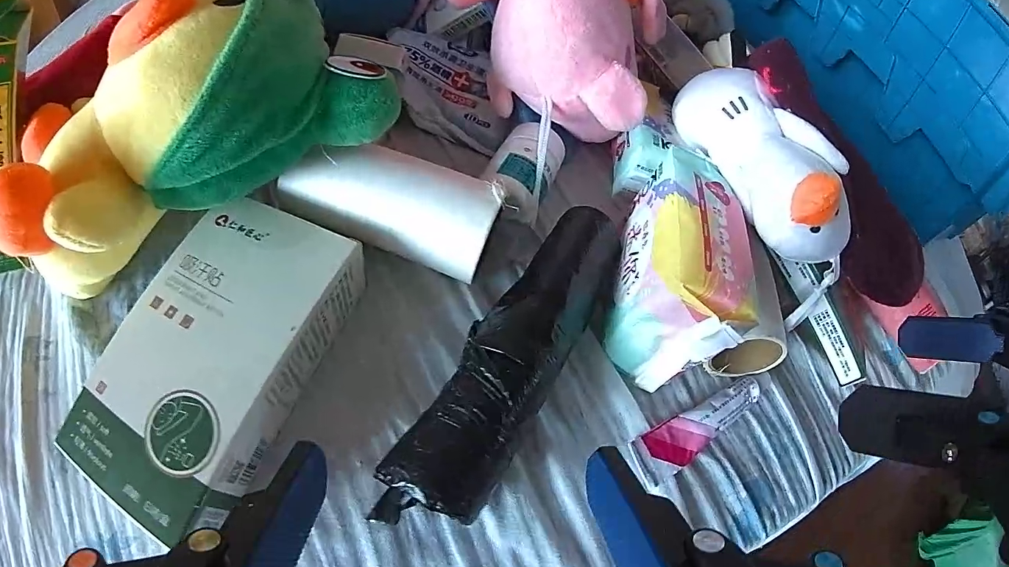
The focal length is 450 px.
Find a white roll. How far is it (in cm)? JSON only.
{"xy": [395, 210], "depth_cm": 18.3}
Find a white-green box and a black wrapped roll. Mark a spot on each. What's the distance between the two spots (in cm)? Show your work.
White-green box: at (218, 357), depth: about 14.9 cm
Black wrapped roll: at (505, 365), depth: about 16.3 cm
Offset across the image: about 10.4 cm
Depth offset = 16.3 - 14.9 = 1.4 cm
Total distance = sqrt(offset across the image^2 + depth offset^2) = sqrt(10.4^2 + 1.4^2) = 10.5 cm
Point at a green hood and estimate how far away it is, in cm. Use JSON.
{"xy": [255, 95], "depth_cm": 13.2}
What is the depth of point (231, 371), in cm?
14.8
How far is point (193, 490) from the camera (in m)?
0.13
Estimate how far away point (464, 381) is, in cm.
16.1
